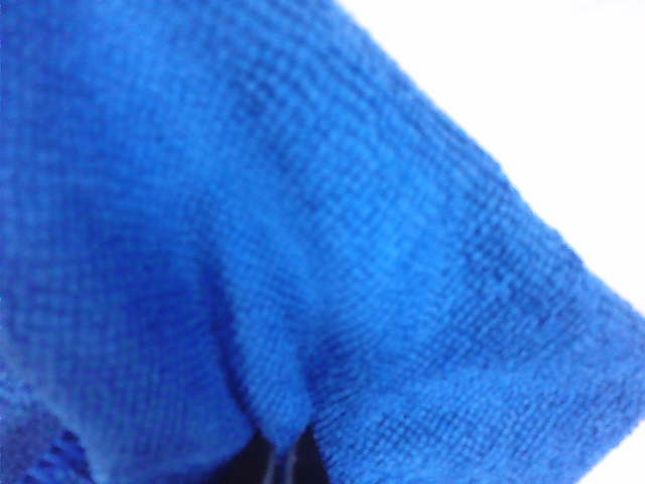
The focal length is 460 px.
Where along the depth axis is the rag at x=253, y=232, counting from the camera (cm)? Approx. 8.1 cm.
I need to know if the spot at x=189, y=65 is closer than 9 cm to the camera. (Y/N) Y.
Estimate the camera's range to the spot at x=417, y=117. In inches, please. Approx. 3.1 in.
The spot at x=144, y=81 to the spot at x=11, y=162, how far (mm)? Approx. 22 mm.
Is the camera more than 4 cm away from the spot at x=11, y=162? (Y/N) Y.
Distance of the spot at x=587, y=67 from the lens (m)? Approx. 0.082 m.
